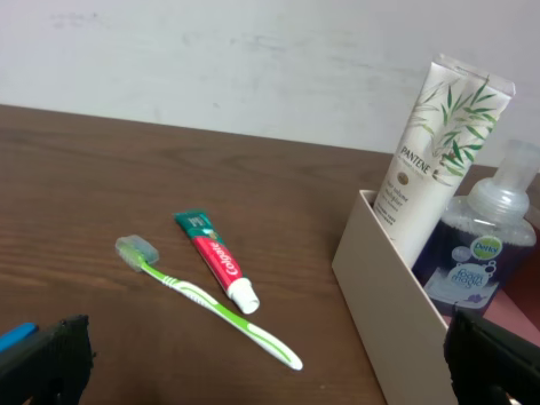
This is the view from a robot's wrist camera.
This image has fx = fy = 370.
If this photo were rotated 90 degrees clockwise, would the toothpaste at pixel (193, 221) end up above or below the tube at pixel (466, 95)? Above
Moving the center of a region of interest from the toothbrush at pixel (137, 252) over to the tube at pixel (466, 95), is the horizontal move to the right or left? Right
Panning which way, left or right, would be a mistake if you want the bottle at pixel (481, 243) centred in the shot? Left
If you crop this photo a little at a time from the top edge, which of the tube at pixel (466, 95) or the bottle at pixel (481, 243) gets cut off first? The tube
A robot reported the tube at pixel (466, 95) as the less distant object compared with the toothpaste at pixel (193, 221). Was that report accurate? Yes
